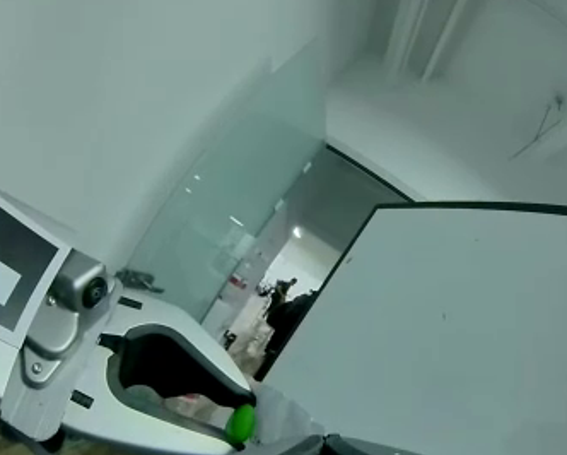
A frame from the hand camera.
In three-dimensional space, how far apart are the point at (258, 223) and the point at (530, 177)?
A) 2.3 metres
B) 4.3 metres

A

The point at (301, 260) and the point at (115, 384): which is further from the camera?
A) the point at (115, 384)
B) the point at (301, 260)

B

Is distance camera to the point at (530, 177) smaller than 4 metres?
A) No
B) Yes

B

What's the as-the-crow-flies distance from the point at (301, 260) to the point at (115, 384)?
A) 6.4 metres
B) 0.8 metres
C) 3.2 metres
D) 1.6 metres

C

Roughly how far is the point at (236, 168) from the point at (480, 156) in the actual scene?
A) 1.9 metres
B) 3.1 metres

A

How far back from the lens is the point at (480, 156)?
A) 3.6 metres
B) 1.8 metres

B

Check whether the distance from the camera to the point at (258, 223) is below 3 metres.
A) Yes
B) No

A

